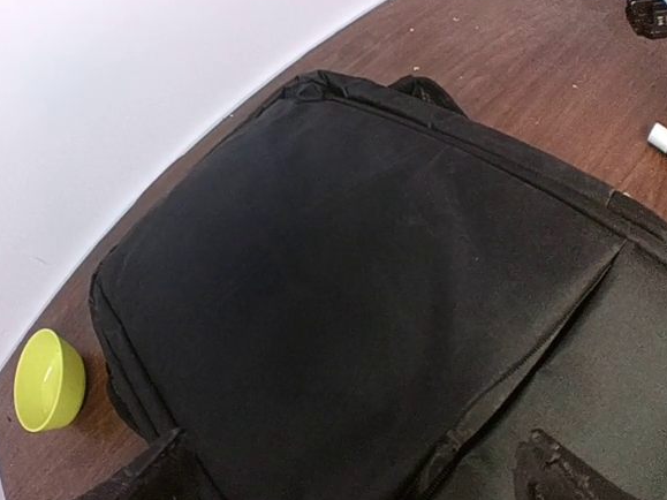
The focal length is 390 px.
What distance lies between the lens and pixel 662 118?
0.261m

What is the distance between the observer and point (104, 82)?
370 millimetres

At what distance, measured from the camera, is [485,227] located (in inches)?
7.45

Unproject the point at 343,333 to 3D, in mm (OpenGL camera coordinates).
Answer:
(5, -42, -191)

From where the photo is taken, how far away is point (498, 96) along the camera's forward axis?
1.102ft

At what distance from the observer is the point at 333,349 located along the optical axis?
0.190m

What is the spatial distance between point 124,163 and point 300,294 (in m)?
0.371

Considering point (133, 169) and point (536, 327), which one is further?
point (133, 169)

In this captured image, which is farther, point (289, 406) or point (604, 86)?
point (604, 86)

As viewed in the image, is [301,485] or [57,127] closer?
[301,485]

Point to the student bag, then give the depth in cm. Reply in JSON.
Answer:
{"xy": [354, 303], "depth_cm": 19.6}

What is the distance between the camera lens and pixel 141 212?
1.466ft

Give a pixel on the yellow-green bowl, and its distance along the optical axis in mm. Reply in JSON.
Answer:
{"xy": [48, 379], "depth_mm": 357}

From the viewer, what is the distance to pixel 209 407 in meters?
0.206

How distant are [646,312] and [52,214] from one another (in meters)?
0.591

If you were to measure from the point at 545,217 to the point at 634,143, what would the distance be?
19.2 centimetres

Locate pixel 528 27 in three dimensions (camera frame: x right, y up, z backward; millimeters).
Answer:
(229, 269, -371)

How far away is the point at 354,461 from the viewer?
6.40 inches

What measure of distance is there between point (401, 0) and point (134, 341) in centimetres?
54.1
